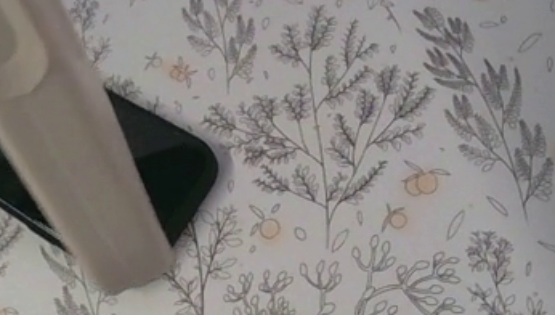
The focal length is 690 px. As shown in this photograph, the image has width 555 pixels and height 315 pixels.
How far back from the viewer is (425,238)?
29.0 cm

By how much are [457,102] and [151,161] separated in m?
0.140

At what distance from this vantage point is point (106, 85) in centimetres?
34.9

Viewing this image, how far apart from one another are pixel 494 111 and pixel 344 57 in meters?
0.073

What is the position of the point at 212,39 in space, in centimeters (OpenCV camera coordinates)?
(-3.3, -5.9, 34.8)

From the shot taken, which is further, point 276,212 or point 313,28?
point 313,28

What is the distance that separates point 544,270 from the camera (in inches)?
10.89

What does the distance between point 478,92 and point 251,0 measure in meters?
0.121

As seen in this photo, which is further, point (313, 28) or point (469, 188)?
point (313, 28)

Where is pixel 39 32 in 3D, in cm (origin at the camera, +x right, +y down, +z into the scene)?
(-2.8, -1.5, 8.0)

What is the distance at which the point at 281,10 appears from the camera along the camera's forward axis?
0.347 metres

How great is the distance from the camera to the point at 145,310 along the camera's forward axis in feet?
0.978

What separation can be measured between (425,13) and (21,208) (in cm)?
21.1

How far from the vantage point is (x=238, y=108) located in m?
0.330

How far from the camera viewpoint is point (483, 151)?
30.0cm

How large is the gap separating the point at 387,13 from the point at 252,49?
66 millimetres

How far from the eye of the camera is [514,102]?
12.08 inches

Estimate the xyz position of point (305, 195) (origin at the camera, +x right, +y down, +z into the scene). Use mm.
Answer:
(12, 17, 307)

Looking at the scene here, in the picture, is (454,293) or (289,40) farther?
(289,40)

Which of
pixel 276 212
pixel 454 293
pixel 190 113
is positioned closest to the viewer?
pixel 454 293

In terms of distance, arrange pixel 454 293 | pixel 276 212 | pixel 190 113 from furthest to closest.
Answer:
pixel 190 113 → pixel 276 212 → pixel 454 293

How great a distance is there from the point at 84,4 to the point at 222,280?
17.7cm

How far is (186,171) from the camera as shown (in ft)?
1.023
